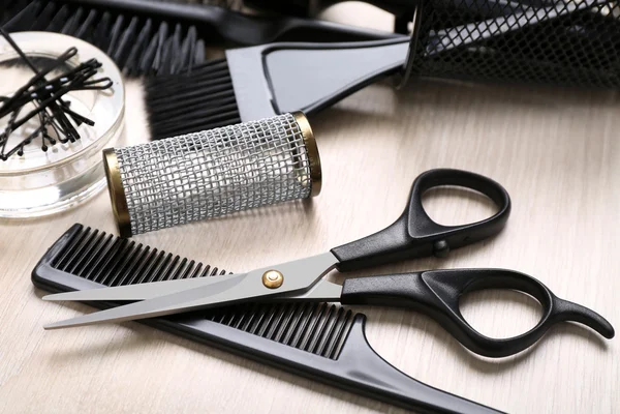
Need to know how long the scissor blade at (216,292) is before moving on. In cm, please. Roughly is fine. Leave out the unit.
9
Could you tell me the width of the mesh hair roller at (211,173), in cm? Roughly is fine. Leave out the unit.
3
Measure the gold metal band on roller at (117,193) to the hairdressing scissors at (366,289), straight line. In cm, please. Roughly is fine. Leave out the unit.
8
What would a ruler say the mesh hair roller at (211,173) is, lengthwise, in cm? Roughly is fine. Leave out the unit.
7
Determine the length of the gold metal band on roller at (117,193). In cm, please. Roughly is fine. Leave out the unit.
3
